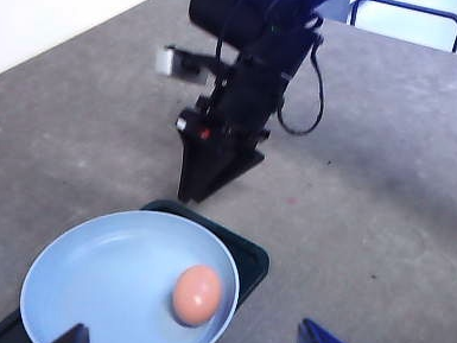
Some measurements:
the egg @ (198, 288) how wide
4.5 cm
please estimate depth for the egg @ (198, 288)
49.4 cm
